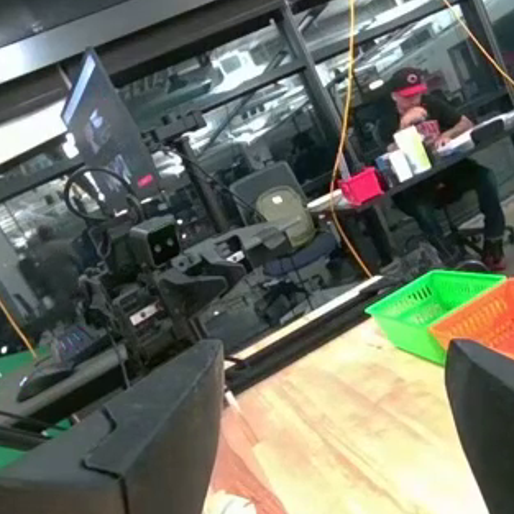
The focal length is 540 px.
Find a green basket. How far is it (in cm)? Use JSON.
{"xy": [422, 301], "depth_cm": 70.2}
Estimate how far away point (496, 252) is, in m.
3.24
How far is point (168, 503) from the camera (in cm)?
7.2
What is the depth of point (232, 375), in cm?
82.3
